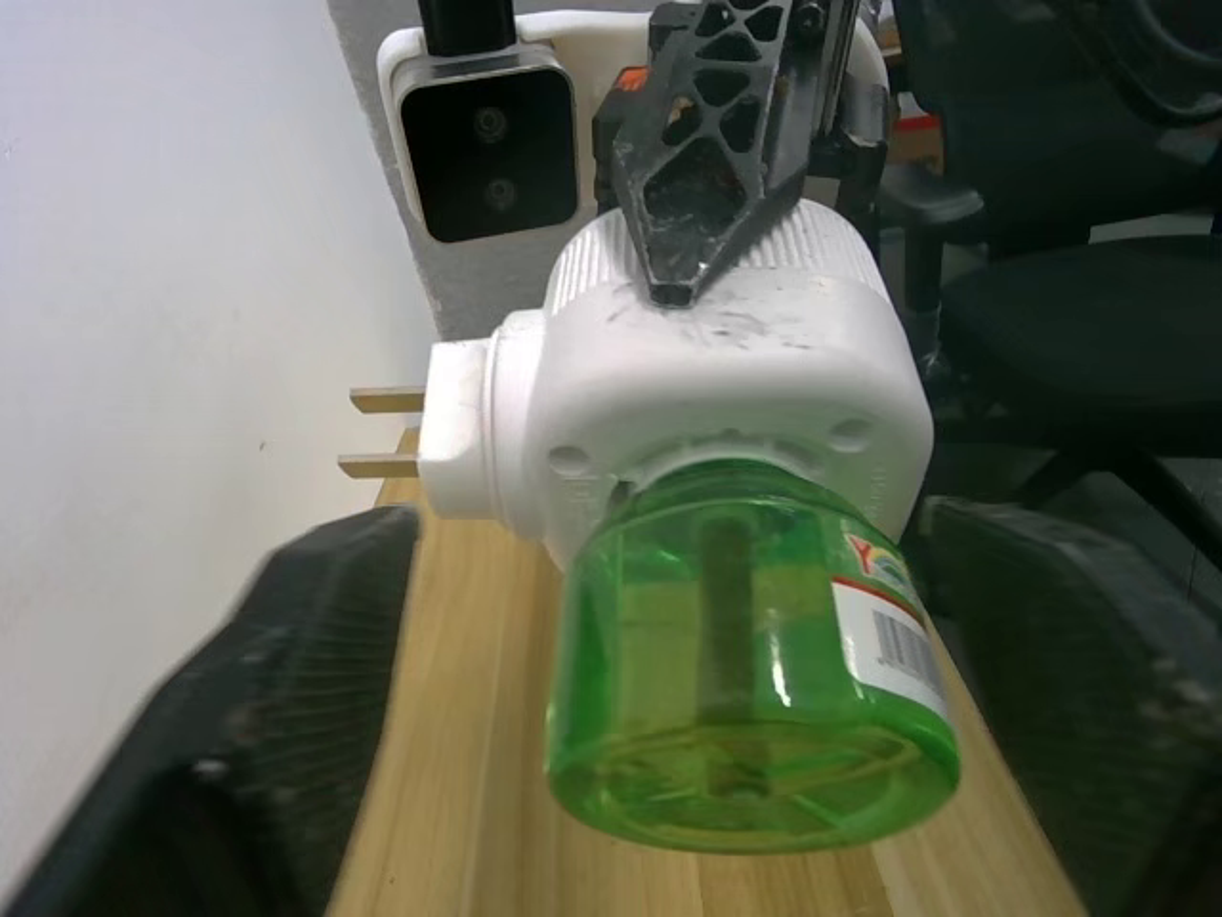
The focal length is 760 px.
Q1. How wide is the green liquid bottle at (757,671), so I know how far to open the claw? A rough figure will do.
A1. 4cm

Q2. I want to know how far the green liquid bottle at (757,671) is from the camera. A rough figure will do.
A2. 7cm

